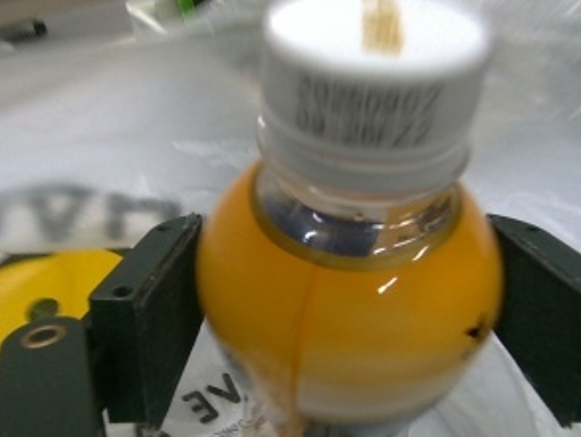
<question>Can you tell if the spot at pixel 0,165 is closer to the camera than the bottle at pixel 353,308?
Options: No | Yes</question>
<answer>No</answer>
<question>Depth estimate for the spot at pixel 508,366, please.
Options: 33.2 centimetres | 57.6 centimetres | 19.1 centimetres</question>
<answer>19.1 centimetres</answer>
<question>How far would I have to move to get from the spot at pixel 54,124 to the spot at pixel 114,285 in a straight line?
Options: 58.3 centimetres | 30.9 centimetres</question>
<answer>30.9 centimetres</answer>
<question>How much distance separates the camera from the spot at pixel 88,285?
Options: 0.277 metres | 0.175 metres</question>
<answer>0.175 metres</answer>
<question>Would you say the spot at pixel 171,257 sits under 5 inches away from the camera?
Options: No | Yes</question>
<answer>Yes</answer>
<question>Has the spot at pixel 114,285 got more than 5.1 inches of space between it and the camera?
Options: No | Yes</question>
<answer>No</answer>
